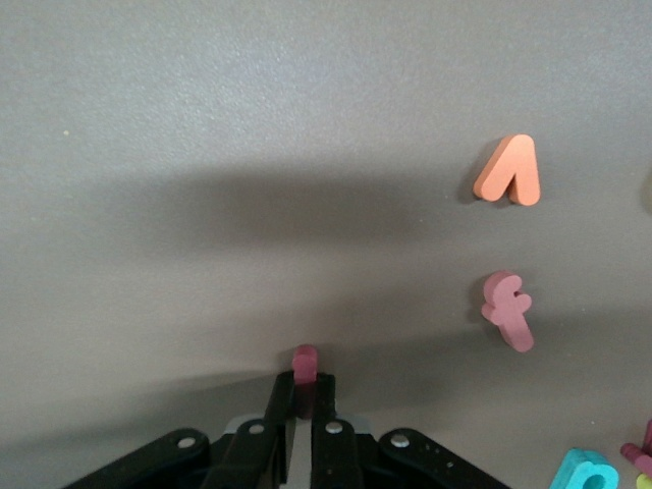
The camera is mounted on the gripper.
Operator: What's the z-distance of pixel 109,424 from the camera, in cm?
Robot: 15.1 cm
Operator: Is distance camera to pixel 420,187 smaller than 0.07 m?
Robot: No
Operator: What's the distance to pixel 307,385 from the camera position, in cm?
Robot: 15.0 cm
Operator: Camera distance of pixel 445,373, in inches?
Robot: 6.4 in
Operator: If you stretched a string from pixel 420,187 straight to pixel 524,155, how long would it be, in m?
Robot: 0.038 m
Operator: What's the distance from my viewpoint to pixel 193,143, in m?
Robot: 0.131 m
